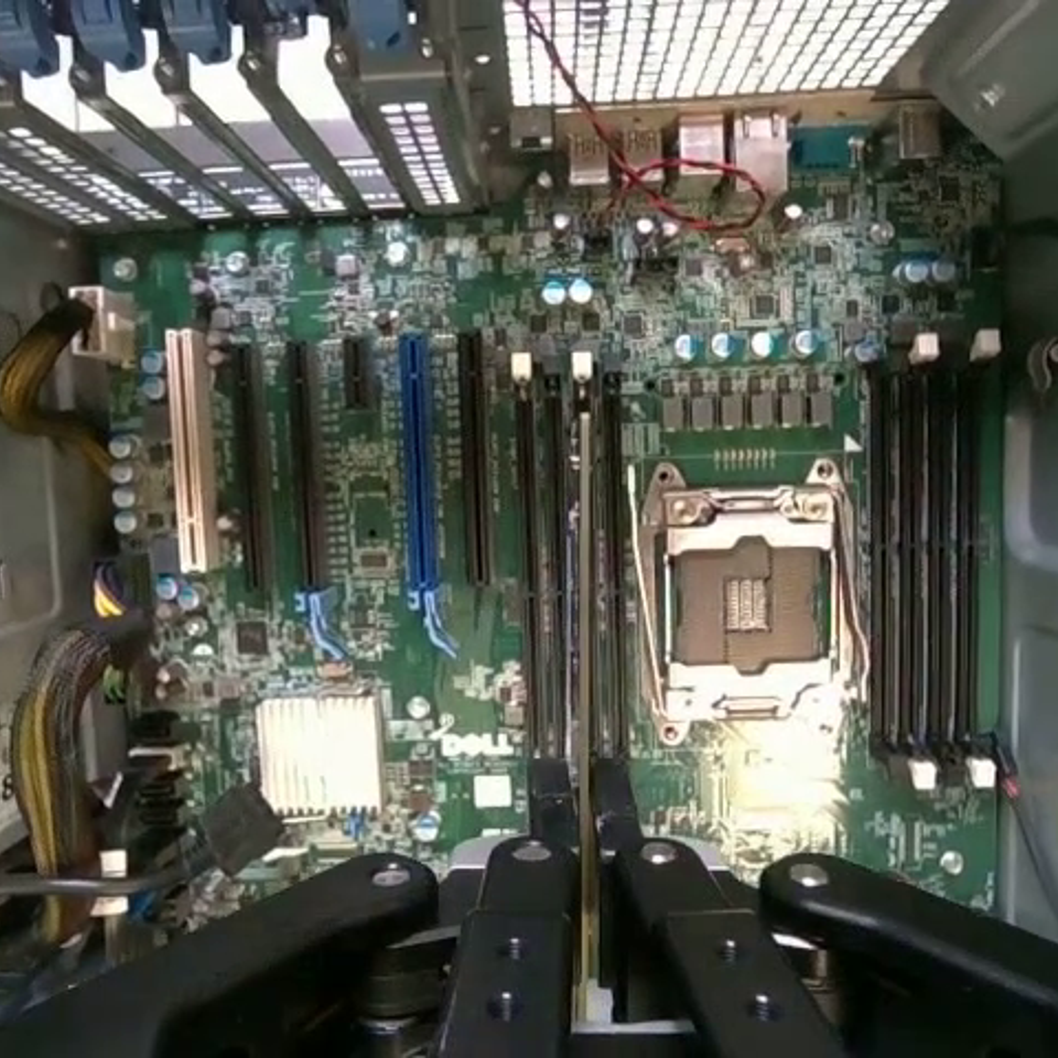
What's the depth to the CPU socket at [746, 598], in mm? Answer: around 311 millimeters
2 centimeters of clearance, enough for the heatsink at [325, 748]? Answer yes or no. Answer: no
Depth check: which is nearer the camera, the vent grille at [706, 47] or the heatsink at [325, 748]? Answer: the vent grille
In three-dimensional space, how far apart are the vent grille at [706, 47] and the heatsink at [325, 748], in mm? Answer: around 257 millimeters
